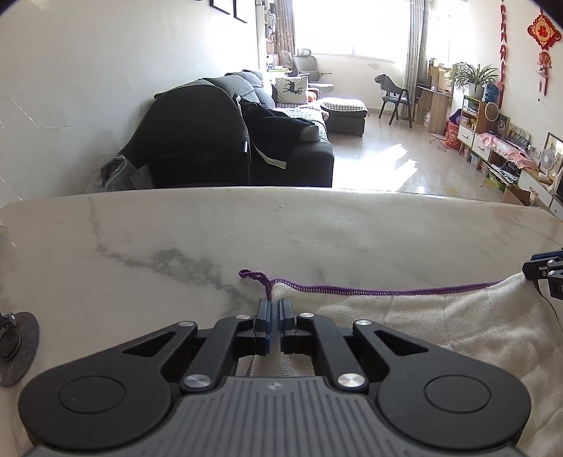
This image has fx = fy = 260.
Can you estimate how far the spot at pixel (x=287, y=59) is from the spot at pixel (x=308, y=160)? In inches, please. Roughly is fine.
Close to 148 inches.

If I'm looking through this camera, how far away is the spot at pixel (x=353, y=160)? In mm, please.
The depth is 2300 millimeters.

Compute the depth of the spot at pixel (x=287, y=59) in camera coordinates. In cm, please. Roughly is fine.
The depth is 356 centimeters.

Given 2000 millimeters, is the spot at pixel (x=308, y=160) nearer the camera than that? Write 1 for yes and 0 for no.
1

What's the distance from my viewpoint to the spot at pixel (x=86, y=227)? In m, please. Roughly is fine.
The depth is 0.27 meters.

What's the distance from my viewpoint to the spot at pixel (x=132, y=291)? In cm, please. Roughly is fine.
About 19 centimeters.

